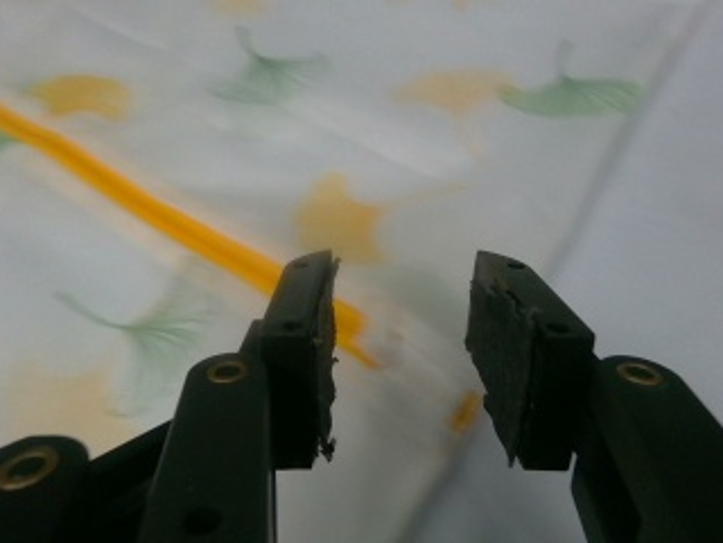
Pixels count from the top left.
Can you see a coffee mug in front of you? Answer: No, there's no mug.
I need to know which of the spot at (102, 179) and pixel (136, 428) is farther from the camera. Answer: The spot at (102, 179), I'd say.
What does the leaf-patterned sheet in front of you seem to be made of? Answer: Fabric, it seems
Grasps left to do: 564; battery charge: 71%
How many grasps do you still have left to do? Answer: I have 564 grasps left to do.
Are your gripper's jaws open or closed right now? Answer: Open
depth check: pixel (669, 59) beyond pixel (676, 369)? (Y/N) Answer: Y
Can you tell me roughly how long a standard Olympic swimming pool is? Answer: 50 metres
